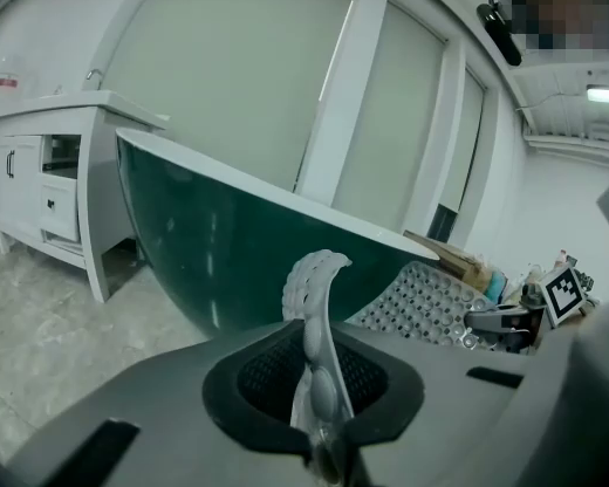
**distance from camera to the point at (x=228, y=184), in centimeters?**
Approximately 24.7 cm

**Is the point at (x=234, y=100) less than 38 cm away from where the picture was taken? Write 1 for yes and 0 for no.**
0

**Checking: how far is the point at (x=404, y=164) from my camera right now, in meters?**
Approximately 1.263 m

